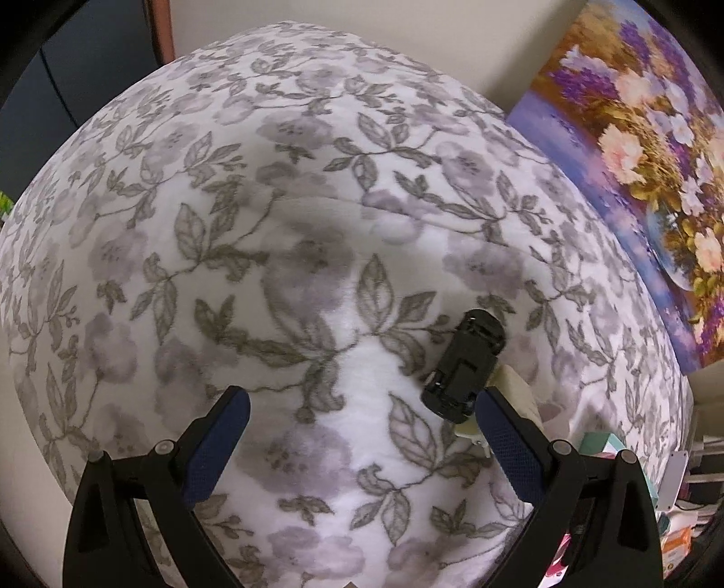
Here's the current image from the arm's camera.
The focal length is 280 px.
The black toy car at column 469, row 373 has a depth from the camera of 15 centimeters.
Pixel column 281, row 258 appears at a camera distance of 18 centimeters.
The z-distance from the camera to pixel column 504, row 200 is 23 centimeters.
From where the picture was taken, pixel column 417, row 468 is about 16 centimeters away.
Looking at pixel column 549, row 248 and pixel column 341, row 364, the camera sits closer to pixel column 341, row 364.
Taking depth into account, the black toy car at column 469, row 373 and pixel column 504, row 200 are 18 centimeters apart.
From where the picture was taken, pixel column 493, row 121 is about 27 centimeters away.
